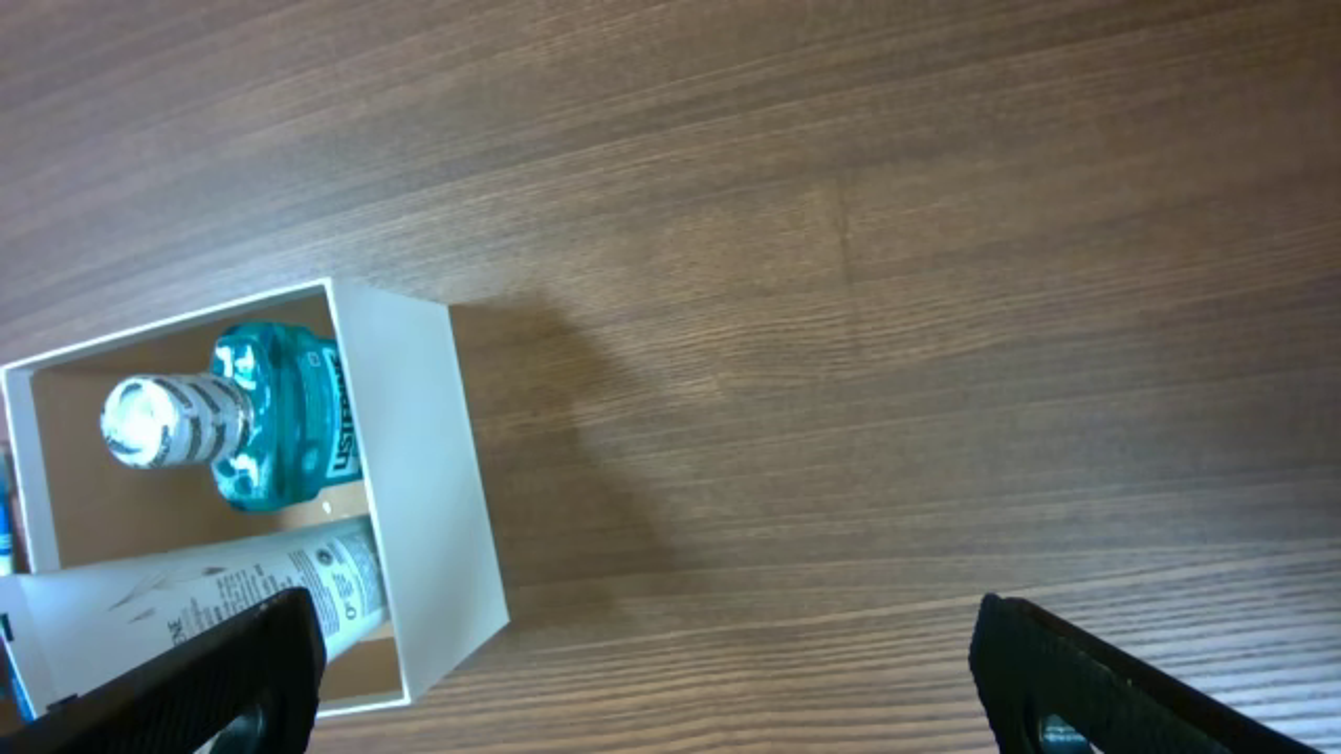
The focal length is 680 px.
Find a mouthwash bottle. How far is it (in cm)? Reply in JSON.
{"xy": [254, 417], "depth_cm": 25.5}
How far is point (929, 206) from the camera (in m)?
0.35
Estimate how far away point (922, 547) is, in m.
0.34
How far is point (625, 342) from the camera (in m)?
0.37
